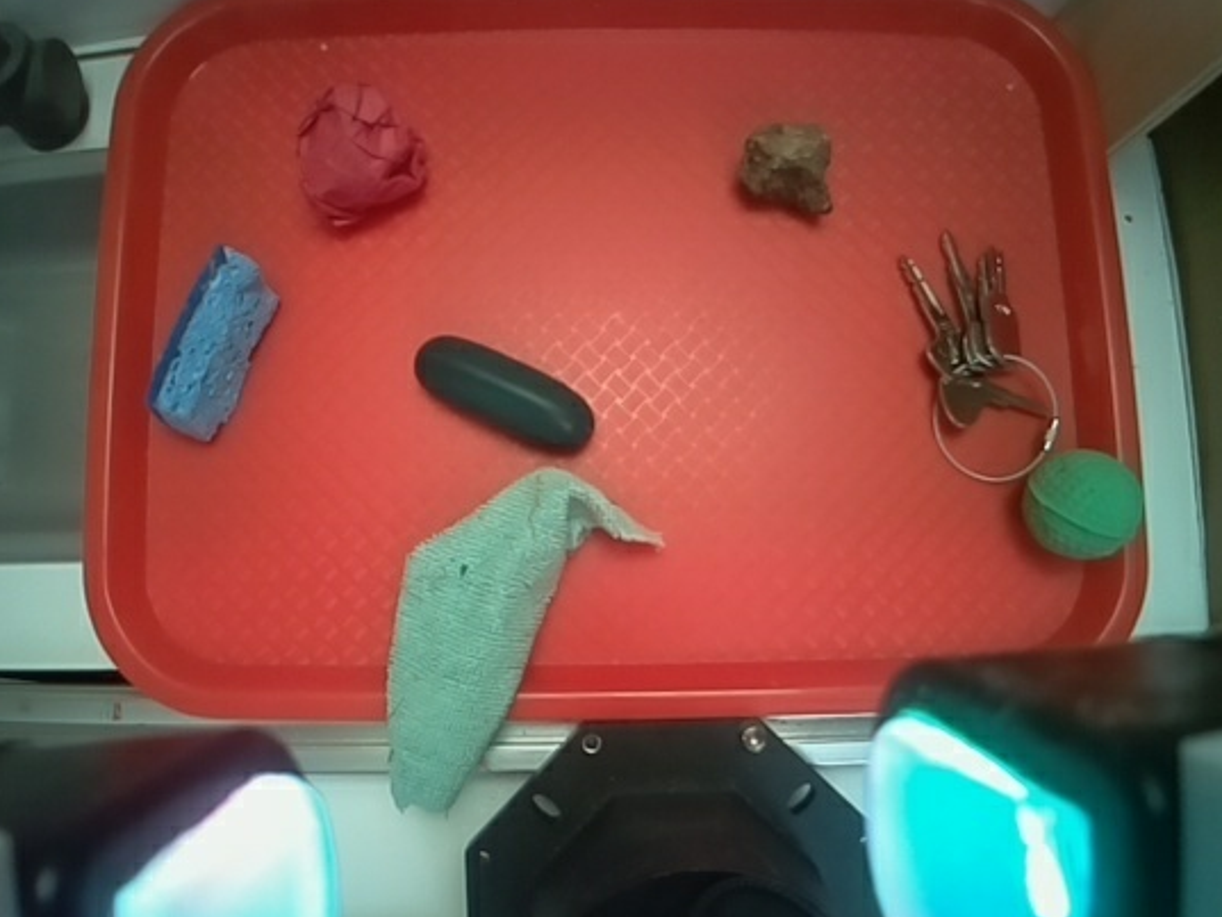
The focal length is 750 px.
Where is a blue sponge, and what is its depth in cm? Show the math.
Pixel: (215, 340)
Edges: (176, 431), (252, 261)
Apparent size = sqrt((252 - 176)**2 + (431 - 261)**2) = 186 px
Actual size ~ 6.9 cm
Distance = focal length * actual size / apparent size = 750 * 6.9 / 186 = 27.8 cm
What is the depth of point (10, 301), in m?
0.30
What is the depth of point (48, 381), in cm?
29.5
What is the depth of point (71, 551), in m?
0.29
